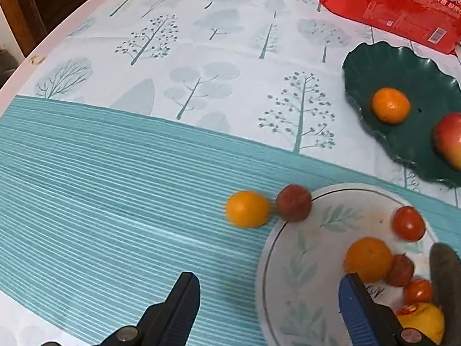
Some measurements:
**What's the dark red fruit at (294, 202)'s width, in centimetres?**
approximately 3 cm

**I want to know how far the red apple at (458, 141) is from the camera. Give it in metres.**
approximately 0.26 m

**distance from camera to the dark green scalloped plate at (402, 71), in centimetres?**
approximately 36 cm

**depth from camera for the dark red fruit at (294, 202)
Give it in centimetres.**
approximately 24 cm

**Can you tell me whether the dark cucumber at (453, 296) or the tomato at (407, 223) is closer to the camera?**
the dark cucumber

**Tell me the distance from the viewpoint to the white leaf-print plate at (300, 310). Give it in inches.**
approximately 9 in

